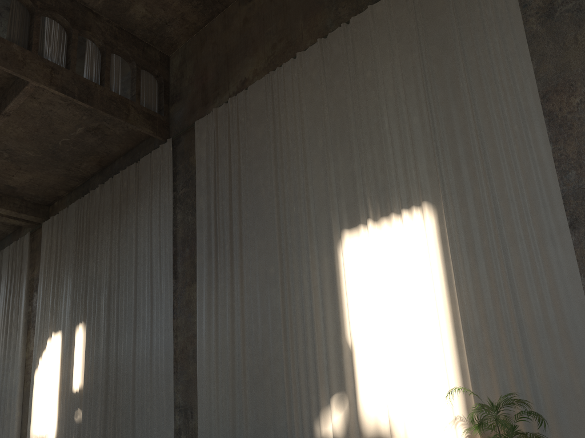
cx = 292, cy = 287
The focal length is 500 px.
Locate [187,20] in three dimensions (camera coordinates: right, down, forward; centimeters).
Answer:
(-278, -704, 1326)

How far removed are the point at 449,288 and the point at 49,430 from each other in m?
13.2

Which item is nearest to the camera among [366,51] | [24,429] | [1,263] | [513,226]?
[513,226]

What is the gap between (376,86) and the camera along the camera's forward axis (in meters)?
9.10

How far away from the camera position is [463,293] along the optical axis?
7.46 metres

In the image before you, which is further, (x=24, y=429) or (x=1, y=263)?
(x=1, y=263)

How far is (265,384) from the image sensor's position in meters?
9.73

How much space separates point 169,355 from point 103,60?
7.72 metres

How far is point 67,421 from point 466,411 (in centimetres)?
1182

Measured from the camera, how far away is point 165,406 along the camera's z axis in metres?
11.7

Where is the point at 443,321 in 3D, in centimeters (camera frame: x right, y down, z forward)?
(226, 52, 754)

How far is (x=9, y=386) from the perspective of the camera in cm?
1762

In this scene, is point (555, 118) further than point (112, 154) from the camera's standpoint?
No

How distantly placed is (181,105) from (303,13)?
14.2ft

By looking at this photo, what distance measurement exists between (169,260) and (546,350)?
8898 mm

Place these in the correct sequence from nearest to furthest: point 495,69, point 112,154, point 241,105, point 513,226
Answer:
1. point 513,226
2. point 495,69
3. point 241,105
4. point 112,154

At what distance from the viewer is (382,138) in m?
8.82

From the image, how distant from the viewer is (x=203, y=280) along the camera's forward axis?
11.6 metres

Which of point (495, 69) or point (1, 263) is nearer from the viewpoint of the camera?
point (495, 69)

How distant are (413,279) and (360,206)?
5.80 ft

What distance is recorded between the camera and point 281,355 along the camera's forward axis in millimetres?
9651

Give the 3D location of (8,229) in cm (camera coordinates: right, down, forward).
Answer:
(-1138, -230, 2014)

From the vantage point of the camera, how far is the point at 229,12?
1285cm
